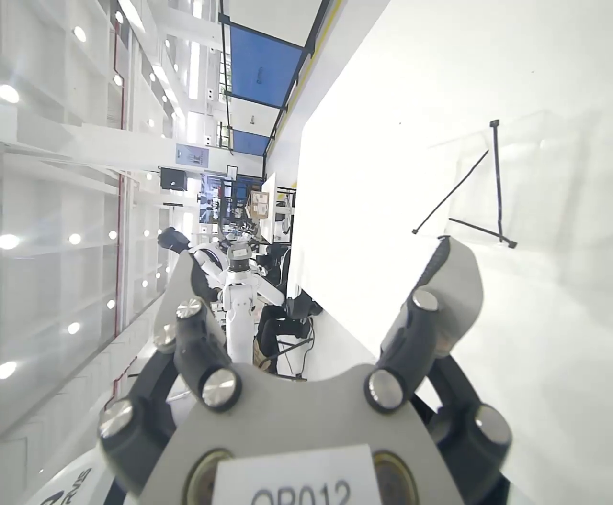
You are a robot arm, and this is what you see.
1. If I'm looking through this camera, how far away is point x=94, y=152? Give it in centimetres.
~397.7 cm.
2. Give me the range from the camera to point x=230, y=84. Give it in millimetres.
~3249 mm.
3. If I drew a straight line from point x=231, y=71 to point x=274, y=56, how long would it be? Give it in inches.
~28.2 in.
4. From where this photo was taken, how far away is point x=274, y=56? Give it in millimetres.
~2648 mm.
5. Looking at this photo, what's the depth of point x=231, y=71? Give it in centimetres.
~295.3 cm.
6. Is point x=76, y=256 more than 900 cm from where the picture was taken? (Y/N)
N.
